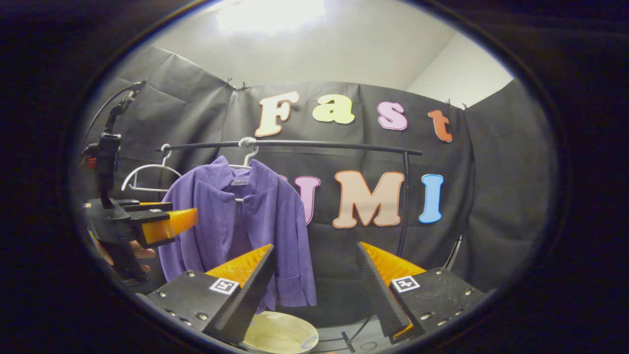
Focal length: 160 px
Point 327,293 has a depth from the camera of 66cm.
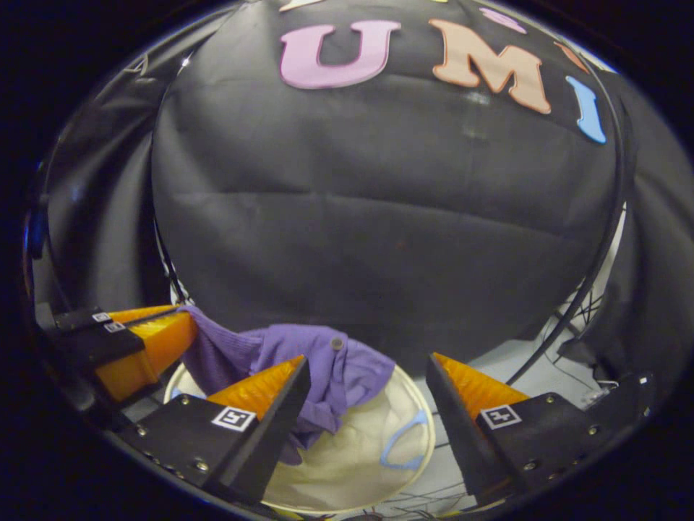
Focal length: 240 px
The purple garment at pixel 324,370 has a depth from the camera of 37cm.
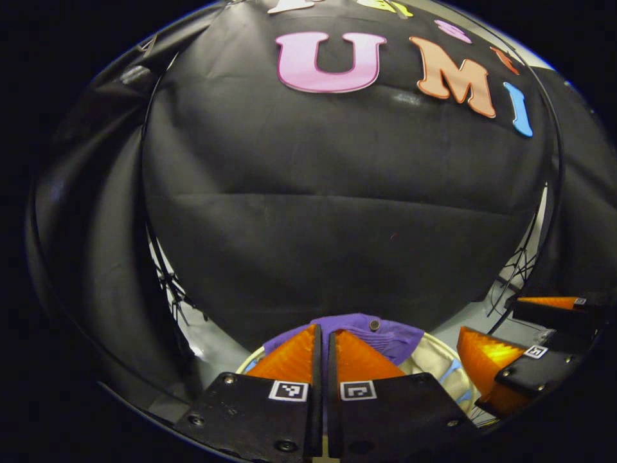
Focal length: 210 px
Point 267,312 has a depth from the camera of 59cm.
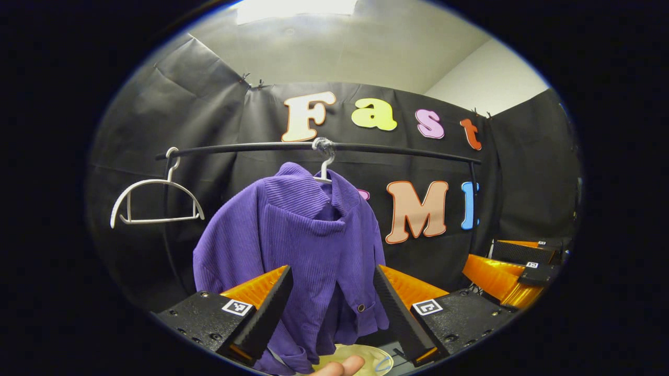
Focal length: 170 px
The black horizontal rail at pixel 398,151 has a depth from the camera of 34cm.
